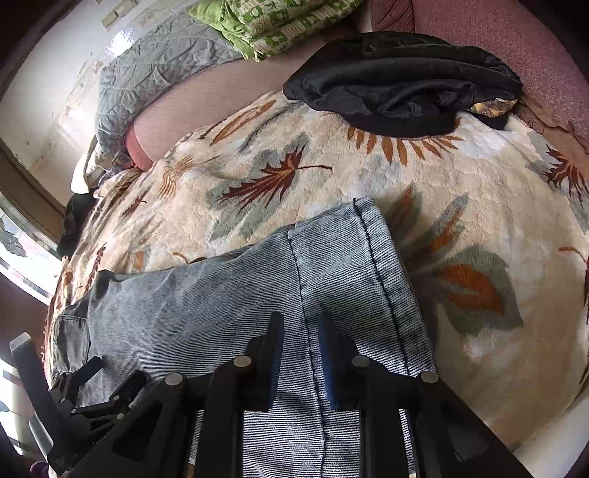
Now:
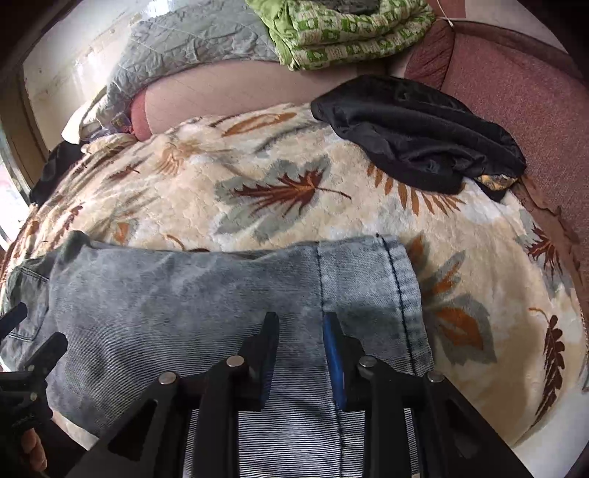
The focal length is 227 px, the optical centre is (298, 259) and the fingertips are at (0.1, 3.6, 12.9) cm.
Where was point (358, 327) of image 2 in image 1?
[339, 308]
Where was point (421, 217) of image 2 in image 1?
[410, 166]
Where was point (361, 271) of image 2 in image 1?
[335, 245]
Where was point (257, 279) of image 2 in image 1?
[240, 276]
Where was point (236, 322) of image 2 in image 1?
[223, 321]
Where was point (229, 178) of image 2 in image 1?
[216, 184]
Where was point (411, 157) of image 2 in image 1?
[388, 106]
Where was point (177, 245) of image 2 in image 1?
[182, 259]
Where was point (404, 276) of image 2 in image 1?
[378, 242]
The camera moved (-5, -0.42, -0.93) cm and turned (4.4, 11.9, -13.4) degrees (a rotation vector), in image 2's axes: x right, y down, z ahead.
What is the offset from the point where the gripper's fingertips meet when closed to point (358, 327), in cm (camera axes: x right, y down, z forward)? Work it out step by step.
Same point in image 1: (339, 308)
Lens distortion: small
Corrected for the turn = (339, 308) rotated by (-4.4, -11.9, 13.4) degrees = (278, 329)
Disparity in x = 278 - 358 = -80 px
Pixels from centre = 278 - 298 = -20 px
Depth = (focal length * move right - pixels from centre * move ahead) / disparity = (227 * (-5) - (-20) * (-0.93)) / (-80) = (-1135 - 18.6) / (-80) = -1153.6 / (-80) = 14.4 cm
Right of the camera: about 4.1 cm
Down from the camera: about 4.6 cm
From the fingertips = (right, down, depth) - fingertips = (4.1, 4.6, 14.4) - (0.1, 3.6, 12.9) = (4.0, 1.0, 1.5) cm
Between the fingers? maybe
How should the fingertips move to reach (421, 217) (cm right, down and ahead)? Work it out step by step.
Same point in image 1: (410, 166)
Lens distortion: large, but it mostly cancels out here
Corrected for the turn = (410, 166) rotated by (-4.4, -11.9, 13.4) degrees = (369, 212)
Disparity in x = 369 - 421 = -52 px
Pixels from centre = 369 - 298 = 71 px
Depth = (focal length * move right - pixels from centre * move ahead) / disparity = (227 * (-5) - 71 * (-0.93)) / (-52) = (-1135 - (-66.03)) / (-52) = -1068.97 / (-52) = 20.6 cm
Right of the camera: about 12.6 cm
Down from the camera: about -4.4 cm
From the fingertips = (right, down, depth) - fingertips = (12.6, -4.4, 20.6) - (0.1, 3.6, 12.9) = (12.5, -8.0, 7.7) cm
Between the fingers? no
